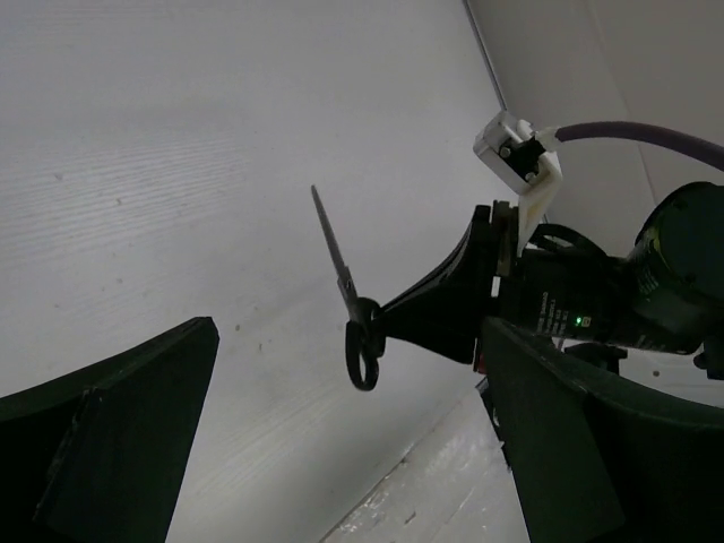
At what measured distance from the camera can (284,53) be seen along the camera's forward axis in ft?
1.514

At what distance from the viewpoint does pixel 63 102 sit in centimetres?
32.3

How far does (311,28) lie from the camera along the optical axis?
1.613 feet

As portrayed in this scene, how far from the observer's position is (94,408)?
0.083 meters

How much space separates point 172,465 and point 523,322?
0.209 metres

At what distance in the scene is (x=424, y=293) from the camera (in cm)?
29.9

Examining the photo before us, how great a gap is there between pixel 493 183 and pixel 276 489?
1.699 ft

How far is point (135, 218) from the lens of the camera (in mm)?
342

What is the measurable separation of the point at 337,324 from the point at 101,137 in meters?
0.259

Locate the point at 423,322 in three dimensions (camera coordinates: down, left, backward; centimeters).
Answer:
(3.1, -4.1, -30.9)

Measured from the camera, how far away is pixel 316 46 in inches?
19.33

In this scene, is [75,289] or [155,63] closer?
[75,289]

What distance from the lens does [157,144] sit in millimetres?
363

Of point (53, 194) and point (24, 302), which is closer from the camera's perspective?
point (24, 302)

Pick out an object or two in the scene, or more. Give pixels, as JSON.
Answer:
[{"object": "scissors", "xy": [347, 296]}]

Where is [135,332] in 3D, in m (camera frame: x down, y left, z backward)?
(0.040, 0.172, -0.329)

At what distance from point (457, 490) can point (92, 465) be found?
0.509m

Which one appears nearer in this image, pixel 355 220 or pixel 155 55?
pixel 155 55
